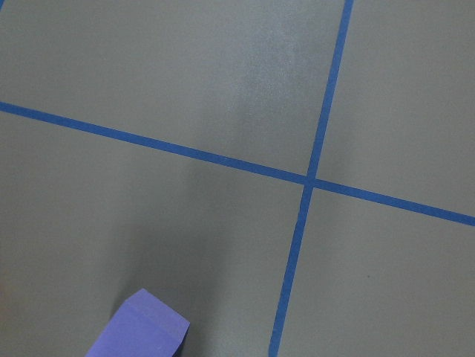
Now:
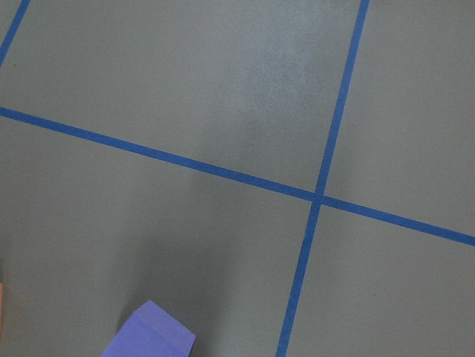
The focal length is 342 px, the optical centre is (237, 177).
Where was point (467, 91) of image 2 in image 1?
[460, 69]
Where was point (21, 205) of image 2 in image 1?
[9, 197]
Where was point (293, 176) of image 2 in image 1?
[284, 160]
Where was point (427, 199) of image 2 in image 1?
[421, 179]
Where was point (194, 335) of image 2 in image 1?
[188, 322]
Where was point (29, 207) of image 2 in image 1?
[17, 198]
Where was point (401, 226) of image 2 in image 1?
[394, 207]
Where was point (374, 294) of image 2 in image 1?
[369, 276]
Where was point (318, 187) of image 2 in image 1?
[310, 169]
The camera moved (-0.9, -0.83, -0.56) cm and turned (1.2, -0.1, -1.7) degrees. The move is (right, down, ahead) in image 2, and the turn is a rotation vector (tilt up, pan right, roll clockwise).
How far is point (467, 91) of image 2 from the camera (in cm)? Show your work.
Match in image 1: (460, 69)
Lens distortion: small
With the camera's turn undone = (460, 69) rotated by (-1.2, 0.1, 1.7) degrees = (462, 83)
Parallax in y = 83 - 91 = -8 px, too small to triangulate
Estimated depth ≈ 40.1 cm
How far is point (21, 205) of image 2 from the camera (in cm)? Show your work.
Match in image 1: (9, 197)
Lens distortion: small
With the camera's turn undone = (9, 197) rotated by (-1.2, 0.1, 1.7) degrees = (9, 197)
Parallax in x = 9 - 21 = -12 px
Pixels from centre = 9 - 237 = -228 px
Depth = (focal length × move right - pixels from centre × move ahead) / parallax = (342 × (-0.9) - (-228) × (-0.56)) / (-12) = (-307.8 - 127.68) / (-12) = -435.48 / (-12) = 36.3 cm
